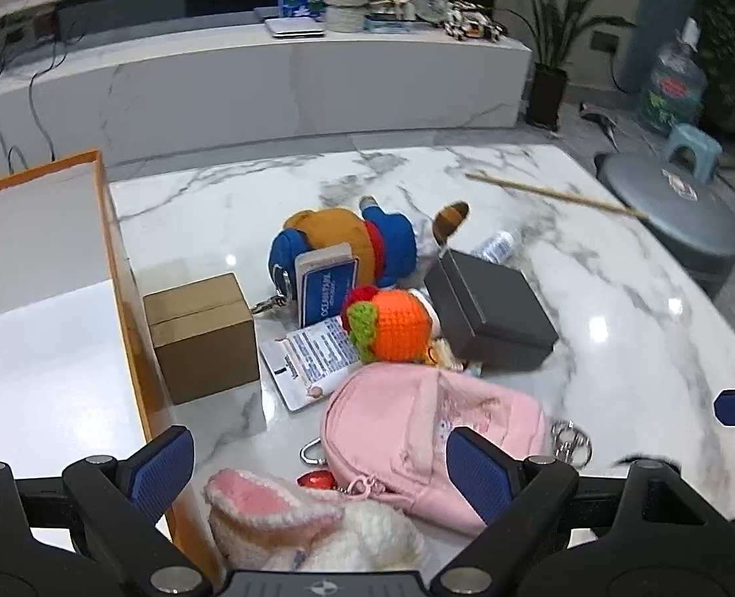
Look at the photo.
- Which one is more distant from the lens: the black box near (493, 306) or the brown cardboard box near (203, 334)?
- The black box.
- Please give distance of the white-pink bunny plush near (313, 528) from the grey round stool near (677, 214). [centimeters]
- About 59.3 centimeters.
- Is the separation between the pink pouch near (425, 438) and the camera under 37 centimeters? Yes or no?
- Yes.
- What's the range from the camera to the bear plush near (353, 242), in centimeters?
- About 33.0 centimeters.
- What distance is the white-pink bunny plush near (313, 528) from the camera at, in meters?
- About 0.166 meters.
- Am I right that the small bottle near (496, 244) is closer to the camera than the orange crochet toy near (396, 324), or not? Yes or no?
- No.
